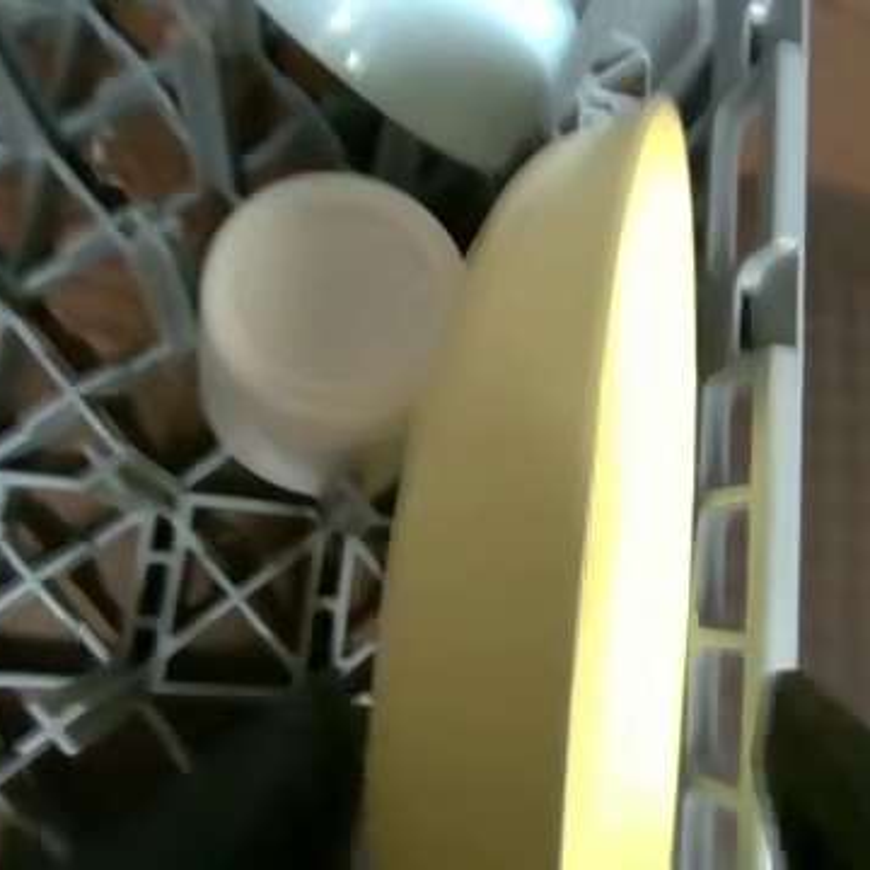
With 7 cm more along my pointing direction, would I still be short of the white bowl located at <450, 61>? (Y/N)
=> Y
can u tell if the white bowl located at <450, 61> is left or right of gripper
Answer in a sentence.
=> Measured against the claw, the white bowl located at <450, 61> lies left.
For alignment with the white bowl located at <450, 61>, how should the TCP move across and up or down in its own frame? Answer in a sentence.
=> To line the gripper up with the white bowl located at <450, 61> in its own frame, it should move 2.4 cm to the left and 7.0 cm up.
